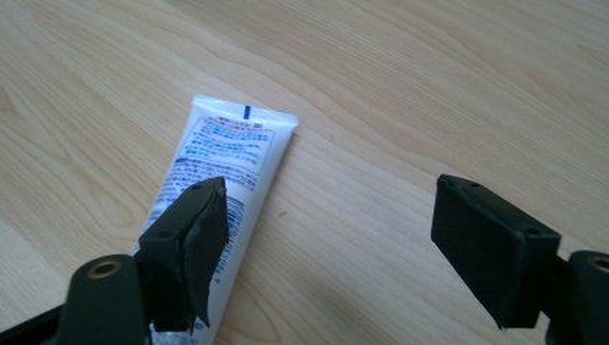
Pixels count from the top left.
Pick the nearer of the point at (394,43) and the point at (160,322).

The point at (160,322)

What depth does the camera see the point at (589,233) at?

Around 169 millimetres

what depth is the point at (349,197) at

Around 168 millimetres

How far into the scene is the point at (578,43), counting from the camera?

Around 238 millimetres

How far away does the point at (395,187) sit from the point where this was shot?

Around 173 millimetres

